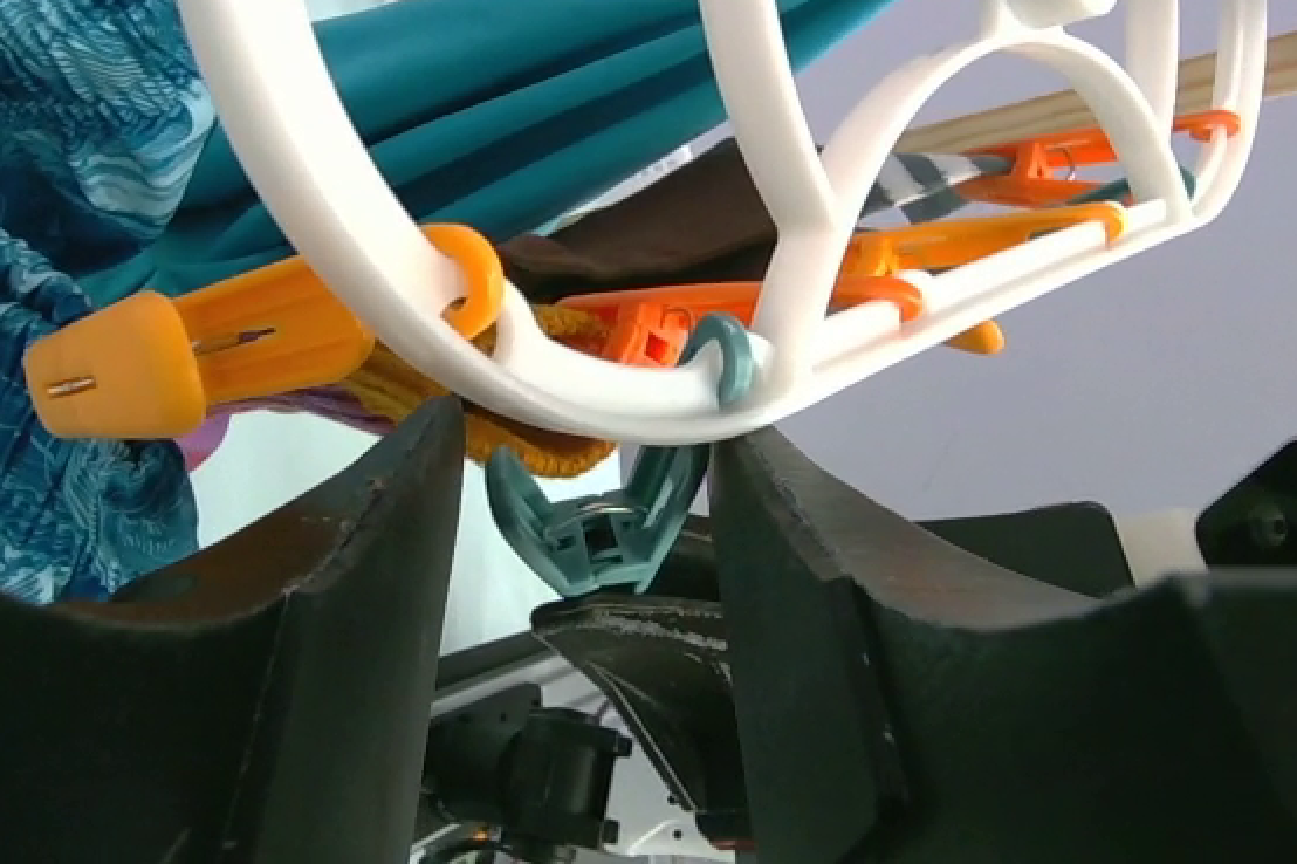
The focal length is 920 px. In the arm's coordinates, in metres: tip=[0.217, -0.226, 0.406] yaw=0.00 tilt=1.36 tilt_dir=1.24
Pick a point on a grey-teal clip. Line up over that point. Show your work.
Grey-teal clip: pixel (621, 525)
Going straight down, the gripper lands at: (582, 418)
Offset right in the image ≈ -0.005 m, after correcting for the viewing angle (in raw pixels, the point is right of the landing spot)
Offset up in the image ≈ -0.018 m
Image right, in the arm's axes = (cos(yaw), sin(yaw)) = (cos(0.00), sin(0.00)) = (1.000, 0.000)
Image up, in the arm's axes = (-sin(yaw), cos(yaw)) = (0.000, 1.000)
Move = offset right × image right + offset up × image up = -0.005 × (1.000, 0.000) + (-0.018) × (0.000, 1.000) = (-0.005, -0.018) m
New position = tip + move = (0.217, -0.226) + (-0.005, -0.018) = (0.212, -0.244) m
Length of the move = √((-0.005)² + (-0.018)²) = 0.019 m
Lined up before the move (within 0.02 m)? 0.019 < 0.02, so yes
